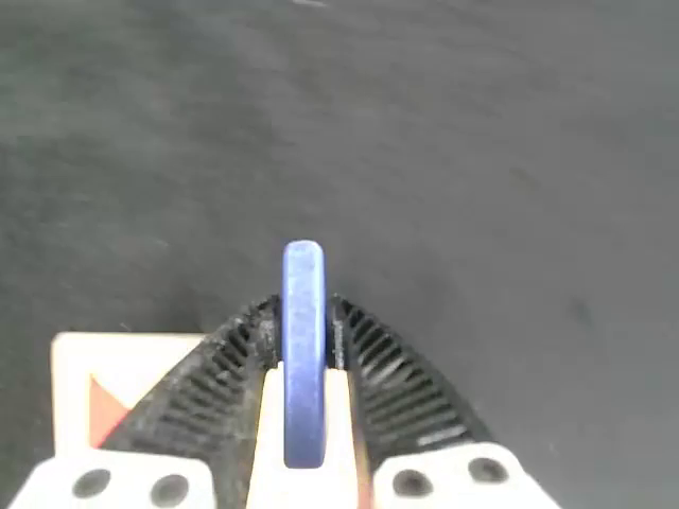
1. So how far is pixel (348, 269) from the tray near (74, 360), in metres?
approximately 0.10 metres
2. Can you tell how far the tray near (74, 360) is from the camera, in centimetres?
approximately 16 centimetres
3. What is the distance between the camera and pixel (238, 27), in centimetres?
approximately 15 centimetres
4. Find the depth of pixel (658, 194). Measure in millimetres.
approximately 211 millimetres
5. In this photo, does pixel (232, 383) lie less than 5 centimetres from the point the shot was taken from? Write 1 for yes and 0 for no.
0
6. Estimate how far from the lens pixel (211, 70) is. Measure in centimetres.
approximately 15 centimetres
